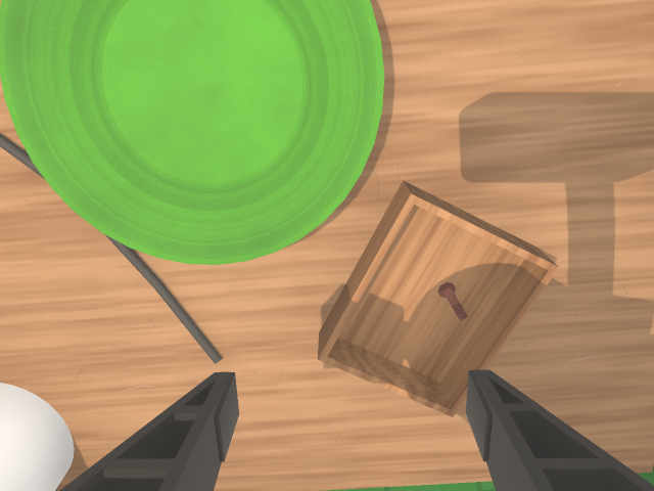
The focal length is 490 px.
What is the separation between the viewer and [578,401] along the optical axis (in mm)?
290

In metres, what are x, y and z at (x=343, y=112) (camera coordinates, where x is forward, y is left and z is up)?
(0.221, -0.008, 0.060)

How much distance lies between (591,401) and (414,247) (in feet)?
0.482

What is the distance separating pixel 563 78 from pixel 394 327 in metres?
0.149

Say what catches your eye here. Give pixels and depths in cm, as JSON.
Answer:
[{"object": "bolt", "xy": [452, 299], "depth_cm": 25.8}, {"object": "plate", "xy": [195, 116], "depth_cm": 23.3}, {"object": "tray", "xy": [411, 310], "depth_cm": 26.7}]

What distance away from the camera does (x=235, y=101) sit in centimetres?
23.0

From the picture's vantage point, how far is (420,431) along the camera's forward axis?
29.9 centimetres

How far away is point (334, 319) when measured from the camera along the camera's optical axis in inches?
9.97

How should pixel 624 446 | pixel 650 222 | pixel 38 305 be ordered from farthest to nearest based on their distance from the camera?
pixel 624 446 → pixel 38 305 → pixel 650 222

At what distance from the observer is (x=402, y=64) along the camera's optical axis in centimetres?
22.7

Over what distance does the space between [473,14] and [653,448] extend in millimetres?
276

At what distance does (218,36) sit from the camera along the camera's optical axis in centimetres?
22.1

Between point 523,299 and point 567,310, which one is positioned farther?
point 567,310

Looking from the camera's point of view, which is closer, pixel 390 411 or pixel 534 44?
pixel 534 44

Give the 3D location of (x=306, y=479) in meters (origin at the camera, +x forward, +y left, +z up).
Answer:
(0.313, 0.013, -0.148)

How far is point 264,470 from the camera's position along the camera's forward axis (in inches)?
12.23

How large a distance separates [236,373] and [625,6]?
0.267 metres

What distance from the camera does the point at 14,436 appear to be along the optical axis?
0.267m
